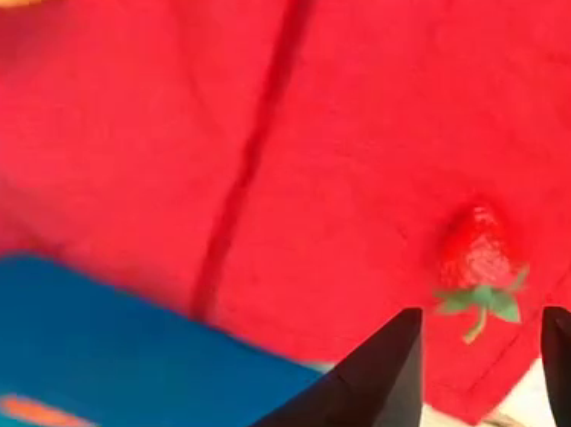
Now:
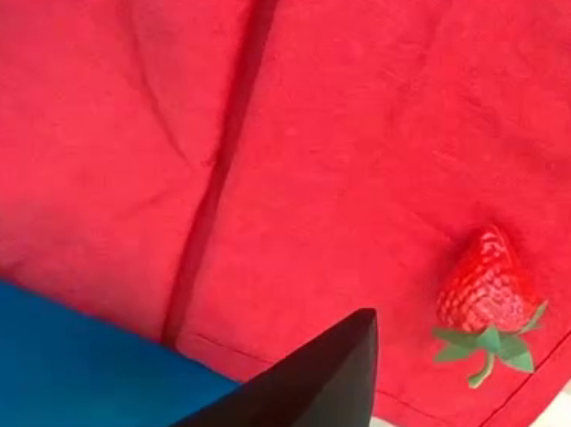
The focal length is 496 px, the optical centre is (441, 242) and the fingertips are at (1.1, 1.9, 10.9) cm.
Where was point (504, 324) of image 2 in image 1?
[495, 280]
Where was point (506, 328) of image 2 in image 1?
[497, 284]
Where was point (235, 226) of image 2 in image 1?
[264, 207]
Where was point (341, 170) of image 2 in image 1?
[356, 155]
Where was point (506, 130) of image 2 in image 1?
[494, 120]
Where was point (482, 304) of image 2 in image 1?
[476, 264]
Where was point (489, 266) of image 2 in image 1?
[481, 232]
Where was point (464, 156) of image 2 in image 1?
[459, 142]
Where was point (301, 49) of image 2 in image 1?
[329, 54]
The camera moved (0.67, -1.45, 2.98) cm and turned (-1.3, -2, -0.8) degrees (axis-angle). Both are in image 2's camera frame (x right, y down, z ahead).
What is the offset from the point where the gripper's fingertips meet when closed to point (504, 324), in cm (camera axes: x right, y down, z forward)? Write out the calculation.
Match in image 1: (495, 280)
Lens distortion: small
Without the rotation = (495, 280) rotated by (1.3, 2, 0.8) degrees = (512, 270)
Shift in y = 270 - 324 = -54 px
Pixels from centre = 270 - 242 = 28 px
Depth = (focal length * move down - pixels from centre * move ahead) / shift = (496 * (-1.45) - 28 * 2.98) / (-54) = (-719.2 - 83.44) / (-54) = -802.64 / (-54) = 14.9 cm
Right of the camera = (x - centre x) * depth / focal length = (504 - 441) * 14.9 / 496 = 1.9 cm
Down from the camera = (y - centre y) * depth / focal length = (324 - 242) * 14.9 / 496 = 2.5 cm
Offset = (right, down, depth) - fingertips = (1.9, 2.5, 14.9) - (1.1, 1.9, 10.9) = (0.8, 0.6, 4.0) cm
Would closing now pinch that exact spot? no
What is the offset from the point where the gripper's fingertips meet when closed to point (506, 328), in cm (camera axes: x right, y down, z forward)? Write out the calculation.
Match in image 1: (497, 284)
Lens distortion: small
Without the rotation = (497, 284) rotated by (1.3, 2, 0.8) degrees = (514, 274)
Shift in y = 274 - 328 = -54 px
Pixels from centre = 274 - 242 = 32 px
Depth = (focal length * move down - pixels from centre * move ahead) / shift = (496 * (-1.45) - 32 * 2.98) / (-54) = (-719.2 - 95.36) / (-54) = -814.56 / (-54) = 15.1 cm
Right of the camera = (x - centre x) * depth / focal length = (506 - 441) * 15.1 / 496 = 2.0 cm
Down from the camera = (y - centre y) * depth / focal length = (328 - 242) * 15.1 / 496 = 2.6 cm
Offset = (right, down, depth) - fingertips = (2.0, 2.6, 15.1) - (1.1, 1.9, 10.9) = (0.9, 0.7, 4.2) cm
Would closing now pinch that exact spot? no
